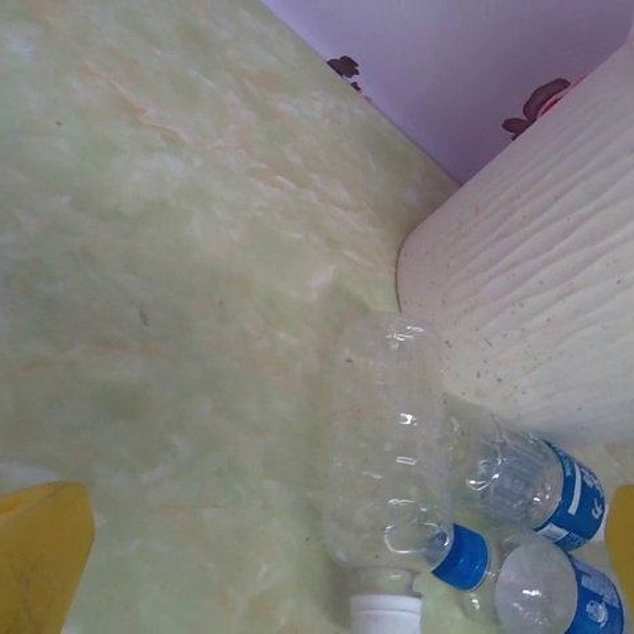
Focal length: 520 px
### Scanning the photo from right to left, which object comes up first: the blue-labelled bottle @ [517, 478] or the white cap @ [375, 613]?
the blue-labelled bottle

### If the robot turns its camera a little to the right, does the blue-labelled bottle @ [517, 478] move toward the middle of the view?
yes

